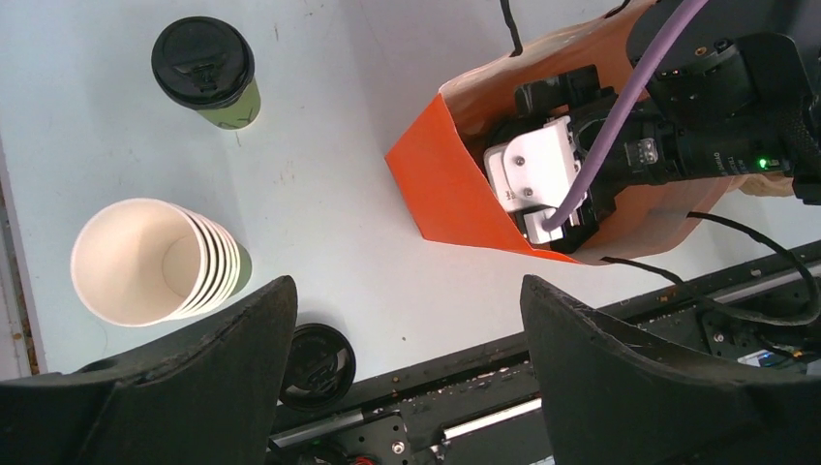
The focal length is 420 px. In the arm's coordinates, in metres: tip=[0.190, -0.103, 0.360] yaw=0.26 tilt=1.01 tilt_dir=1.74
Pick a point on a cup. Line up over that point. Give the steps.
Cup: at (158, 265)
Where the gripper would land: (370, 285)
Error right in the picture ≈ -0.195 m
Error up in the picture ≈ 0.019 m
Picture right, in the arm's axes = (cos(yaw), sin(yaw)) = (cos(0.26), sin(0.26)) = (0.966, 0.257)
Picture up, in the arm's axes = (-sin(yaw), cos(yaw)) = (-0.257, 0.966)
Move = error right · picture right + error up · picture up = -0.195 · (0.966, 0.257) + 0.019 · (-0.257, 0.966) = (-0.193, -0.032) m
New position = tip + move = (0.190, -0.103) + (-0.193, -0.032) = (-0.003, -0.135) m
Length of the move = √((-0.193)² + (-0.032)²) = 0.196 m
Lined up already (within 0.02 m)? 0.196 ≥ 0.02, so no
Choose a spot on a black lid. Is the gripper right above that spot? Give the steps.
Black lid: at (200, 55)
Where the gripper would land: (370, 285)
Error right in the picture ≈ -0.161 m
Error up in the picture ≈ 0.209 m
Picture right, in the arm's axes = (cos(yaw), sin(yaw)) = (cos(0.26), sin(0.26)) = (0.966, 0.257)
Picture up, in the arm's axes = (-sin(yaw), cos(yaw)) = (-0.257, 0.966)
Move = error right · picture right + error up · picture up = -0.161 · (0.966, 0.257) + 0.209 · (-0.257, 0.966) = (-0.209, 0.161) m
New position = tip + move = (0.190, -0.103) + (-0.209, 0.161) = (-0.019, 0.058) m
Length of the move = √((-0.209)² + 0.161²) = 0.264 m
Lined up (within 0.02 m)? 0.264 ≥ 0.02, so no
